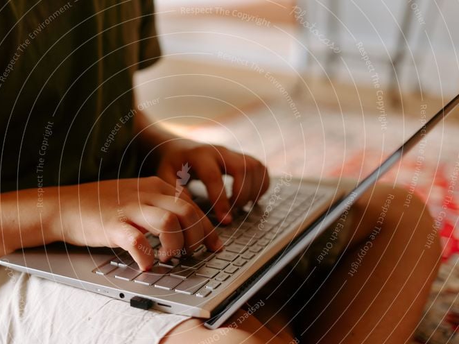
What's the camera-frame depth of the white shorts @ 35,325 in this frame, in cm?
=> 82.5 centimeters.
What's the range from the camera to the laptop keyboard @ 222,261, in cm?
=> 85.8 centimeters.
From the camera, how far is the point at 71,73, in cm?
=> 93.9 centimeters.
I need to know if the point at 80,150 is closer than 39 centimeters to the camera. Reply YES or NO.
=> NO.
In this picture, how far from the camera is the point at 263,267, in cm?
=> 86.1 centimeters.
